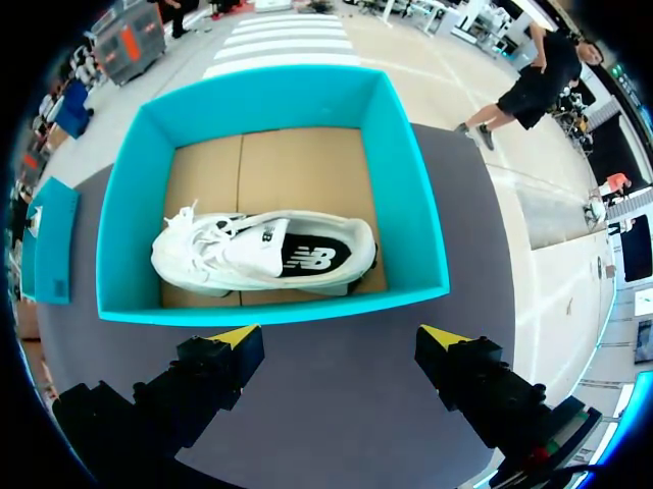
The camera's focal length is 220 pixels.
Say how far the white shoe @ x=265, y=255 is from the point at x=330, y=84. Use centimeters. 24.9 cm
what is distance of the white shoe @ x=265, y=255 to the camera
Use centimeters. 18.3 cm
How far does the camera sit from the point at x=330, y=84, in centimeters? 23.5 cm
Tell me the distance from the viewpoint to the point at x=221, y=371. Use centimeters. 6.3 cm
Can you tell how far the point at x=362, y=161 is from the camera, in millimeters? 334 mm
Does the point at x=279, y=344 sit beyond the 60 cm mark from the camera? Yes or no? No
